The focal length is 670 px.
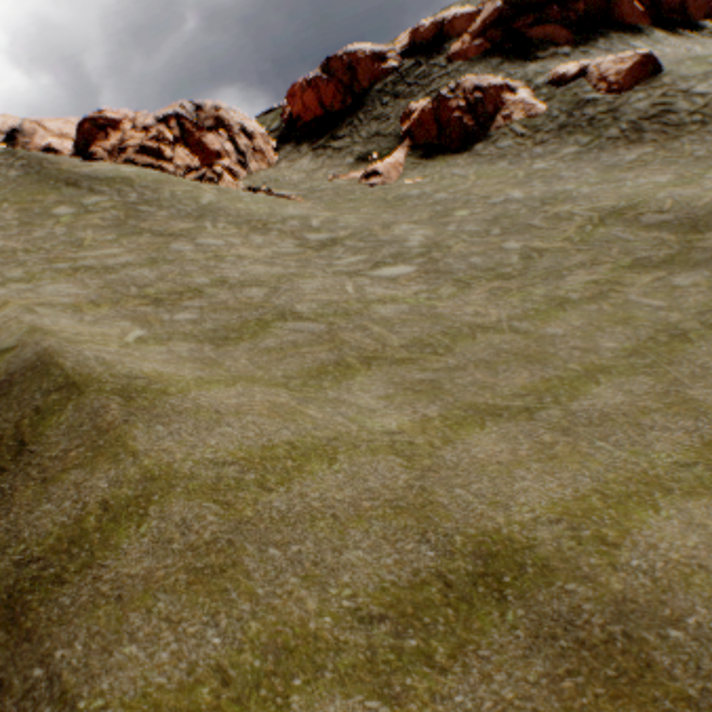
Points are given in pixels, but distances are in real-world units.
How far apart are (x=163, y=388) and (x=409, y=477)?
4803 mm

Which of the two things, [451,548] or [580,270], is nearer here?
[451,548]

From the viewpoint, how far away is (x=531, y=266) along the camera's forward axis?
2090 centimetres

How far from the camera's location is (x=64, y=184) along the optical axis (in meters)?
28.6

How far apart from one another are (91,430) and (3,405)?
2.63 meters

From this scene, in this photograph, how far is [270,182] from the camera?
39.6 metres

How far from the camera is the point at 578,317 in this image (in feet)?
56.3

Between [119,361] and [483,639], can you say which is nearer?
[483,639]

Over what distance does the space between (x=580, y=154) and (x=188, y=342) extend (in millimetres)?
22761

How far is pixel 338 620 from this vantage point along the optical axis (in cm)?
749

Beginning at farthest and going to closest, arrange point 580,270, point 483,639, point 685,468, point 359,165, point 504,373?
point 359,165, point 580,270, point 504,373, point 685,468, point 483,639

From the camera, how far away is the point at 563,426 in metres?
12.1

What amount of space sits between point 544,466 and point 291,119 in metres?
46.0

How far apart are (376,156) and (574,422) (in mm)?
29932

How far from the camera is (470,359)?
14.9 m

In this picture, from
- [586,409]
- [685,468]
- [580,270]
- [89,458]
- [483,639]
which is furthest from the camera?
[580,270]

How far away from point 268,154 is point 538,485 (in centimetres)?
3923

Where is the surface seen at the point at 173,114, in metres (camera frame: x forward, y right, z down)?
(41.61, -11.11, -14.35)

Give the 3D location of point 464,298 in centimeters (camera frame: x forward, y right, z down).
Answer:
(1925, 292, -151)

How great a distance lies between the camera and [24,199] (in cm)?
2733

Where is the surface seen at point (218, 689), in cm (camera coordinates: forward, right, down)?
(658, -143, 348)

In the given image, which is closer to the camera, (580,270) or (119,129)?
(580,270)

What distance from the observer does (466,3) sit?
49.1 m
